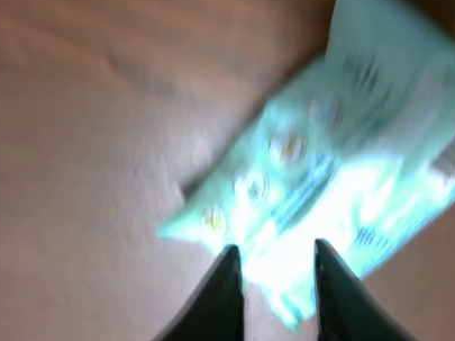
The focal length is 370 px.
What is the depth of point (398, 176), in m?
0.13
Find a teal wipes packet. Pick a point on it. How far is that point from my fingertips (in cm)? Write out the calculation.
Where the fingertips would meet: pixel (266, 273), depth ≈ 9.5 cm
Teal wipes packet: pixel (389, 125), depth ≈ 12.7 cm
Forward = object depth − fingertip depth = 12.7 − 9.5 = 3.2 cm
Right of the fingertips ≈ 4.3 cm
Down from the fingertips ≈ -4.0 cm
Total distance = √(forward² + right² + down²) = √(3.2² + 4.3² + (-4.0)²) = 6.7 cm
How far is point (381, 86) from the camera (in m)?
0.13
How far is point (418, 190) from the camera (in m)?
0.13
